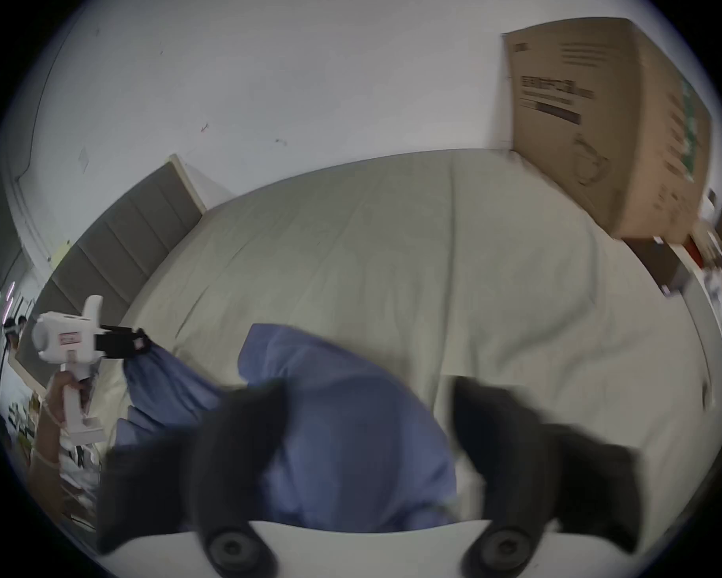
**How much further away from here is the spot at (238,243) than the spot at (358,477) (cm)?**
39.5 centimetres

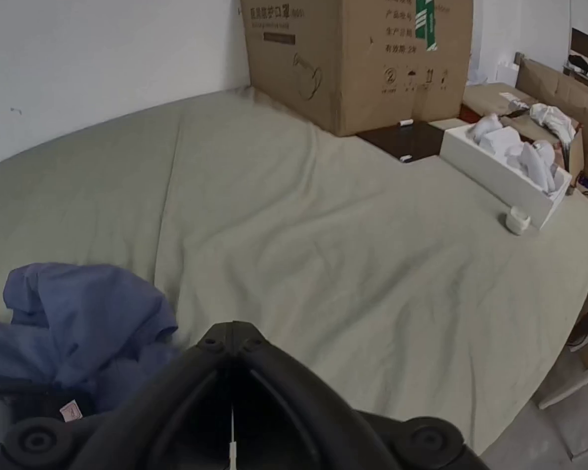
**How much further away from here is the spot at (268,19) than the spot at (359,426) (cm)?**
62.8 centimetres

